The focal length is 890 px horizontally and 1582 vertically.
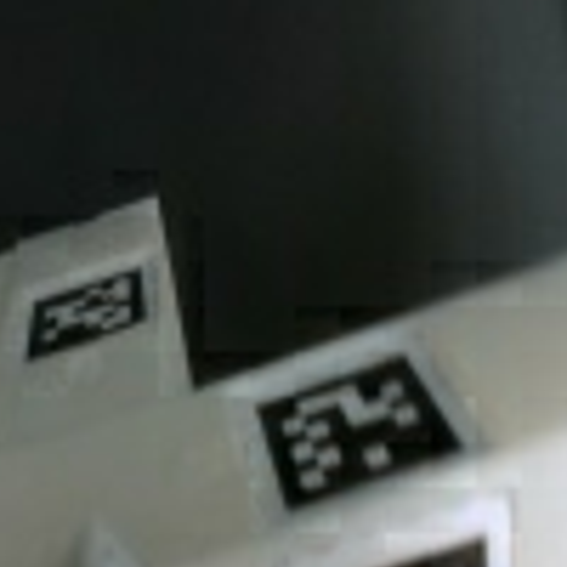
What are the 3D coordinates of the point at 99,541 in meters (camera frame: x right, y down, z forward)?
(-0.019, 0.015, 0.088)

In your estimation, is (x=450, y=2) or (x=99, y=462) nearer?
(x=99, y=462)

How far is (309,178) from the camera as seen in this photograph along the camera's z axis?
192 millimetres

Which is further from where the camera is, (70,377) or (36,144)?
(36,144)

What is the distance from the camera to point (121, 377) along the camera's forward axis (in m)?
0.13

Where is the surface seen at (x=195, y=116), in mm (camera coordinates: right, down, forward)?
(-18, -19, 185)

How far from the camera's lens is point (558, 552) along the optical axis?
0.323ft

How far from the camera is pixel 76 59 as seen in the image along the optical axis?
17.8cm

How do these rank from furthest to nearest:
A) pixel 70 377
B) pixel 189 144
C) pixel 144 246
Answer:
pixel 189 144, pixel 144 246, pixel 70 377

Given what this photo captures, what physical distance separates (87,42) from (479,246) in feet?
0.29

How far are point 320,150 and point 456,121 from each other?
29 millimetres

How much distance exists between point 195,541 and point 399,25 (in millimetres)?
113

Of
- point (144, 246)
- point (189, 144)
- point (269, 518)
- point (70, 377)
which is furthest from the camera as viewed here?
point (189, 144)

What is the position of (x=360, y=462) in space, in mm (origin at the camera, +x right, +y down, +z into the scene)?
(8, 11, 100)

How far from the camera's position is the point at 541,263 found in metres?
0.21

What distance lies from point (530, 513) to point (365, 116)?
0.334 feet

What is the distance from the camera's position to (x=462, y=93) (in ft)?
0.65

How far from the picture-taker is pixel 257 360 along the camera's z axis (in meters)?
0.20

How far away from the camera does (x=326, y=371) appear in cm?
11.5

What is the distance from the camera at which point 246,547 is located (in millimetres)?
92

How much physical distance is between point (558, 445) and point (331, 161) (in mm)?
100

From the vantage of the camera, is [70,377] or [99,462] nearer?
[99,462]
